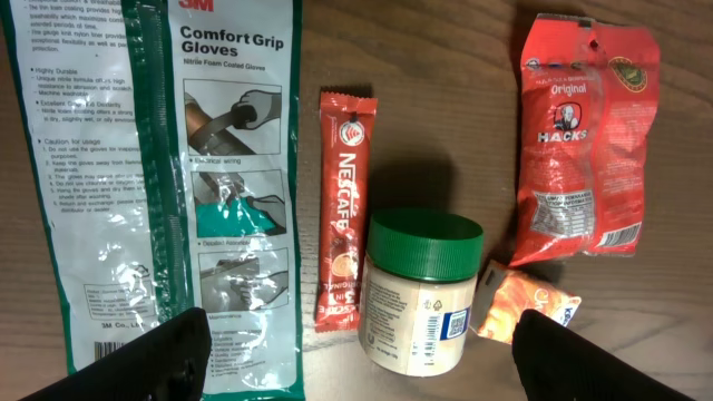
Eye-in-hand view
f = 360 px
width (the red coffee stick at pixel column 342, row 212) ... 2.7 cm.
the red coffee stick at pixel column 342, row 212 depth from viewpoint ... 22.2 cm.
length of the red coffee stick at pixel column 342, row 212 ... 15.7 cm.
